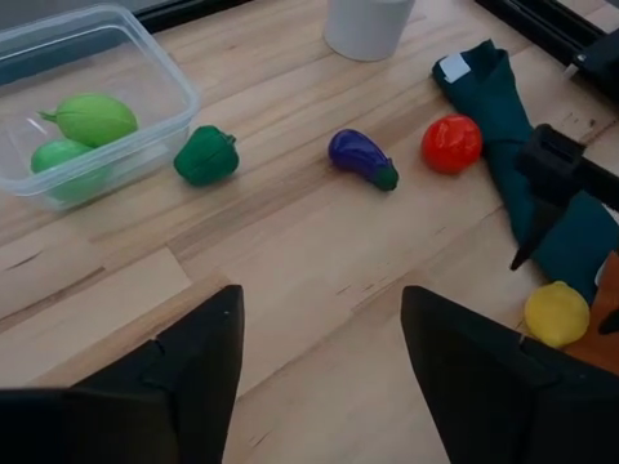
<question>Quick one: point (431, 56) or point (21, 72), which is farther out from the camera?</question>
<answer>point (431, 56)</answer>
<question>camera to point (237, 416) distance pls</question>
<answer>28.9 centimetres</answer>
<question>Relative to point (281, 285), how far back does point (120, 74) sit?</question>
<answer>8.9 centimetres</answer>
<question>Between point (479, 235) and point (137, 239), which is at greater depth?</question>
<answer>point (479, 235)</answer>
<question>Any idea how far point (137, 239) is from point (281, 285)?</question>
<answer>12.8 centimetres</answer>
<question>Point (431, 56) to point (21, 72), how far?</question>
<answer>45.8 centimetres</answer>
